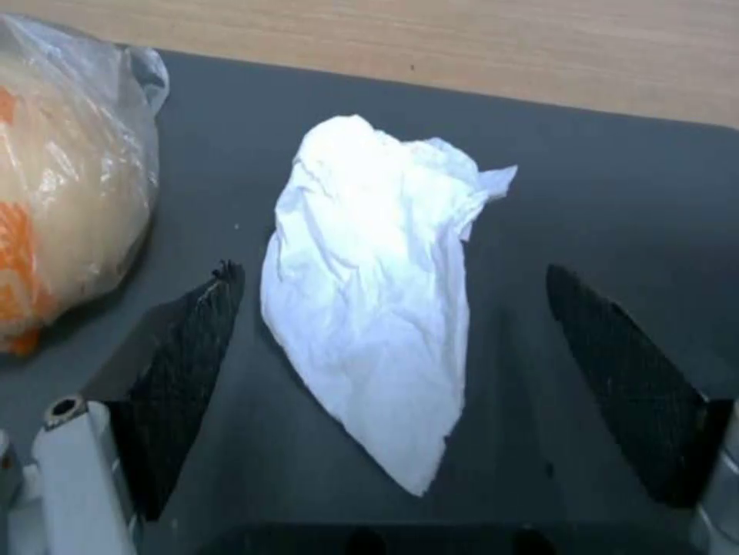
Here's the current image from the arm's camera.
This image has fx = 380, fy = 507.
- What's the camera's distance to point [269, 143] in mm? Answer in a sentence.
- Relative to the camera, point [269, 143] sits at a depth of 178 mm.
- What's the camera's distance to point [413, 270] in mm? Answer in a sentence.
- Relative to the camera, point [413, 270] sits at a depth of 125 mm.
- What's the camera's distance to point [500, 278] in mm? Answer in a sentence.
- Relative to the camera, point [500, 278] sits at a depth of 149 mm.
